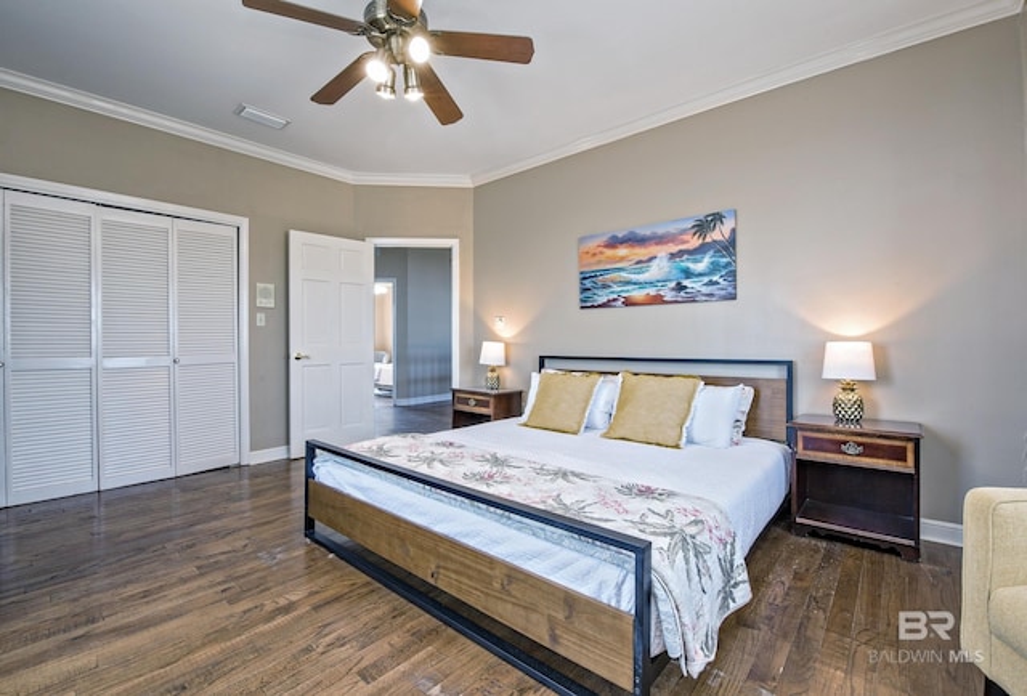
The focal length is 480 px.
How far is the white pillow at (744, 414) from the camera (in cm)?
306.1
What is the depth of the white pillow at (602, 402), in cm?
347.5
